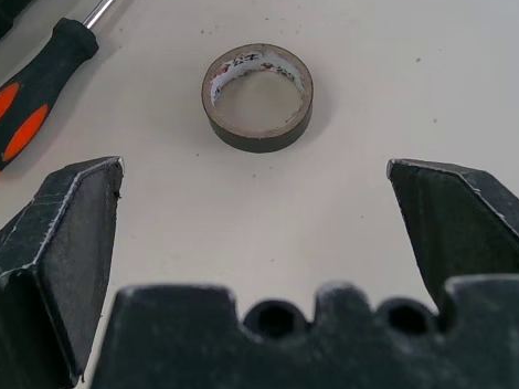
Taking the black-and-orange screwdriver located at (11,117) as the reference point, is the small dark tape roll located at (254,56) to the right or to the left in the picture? Right
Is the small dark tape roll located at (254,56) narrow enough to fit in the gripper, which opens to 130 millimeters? Yep
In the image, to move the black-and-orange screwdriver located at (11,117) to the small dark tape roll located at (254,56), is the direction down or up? Up
